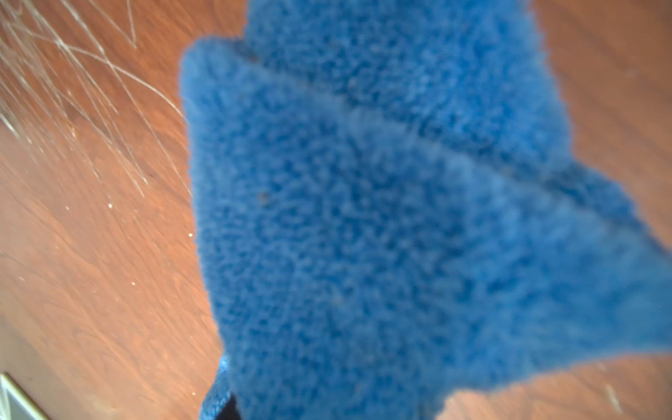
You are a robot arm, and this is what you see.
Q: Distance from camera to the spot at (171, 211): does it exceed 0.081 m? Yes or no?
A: Yes.
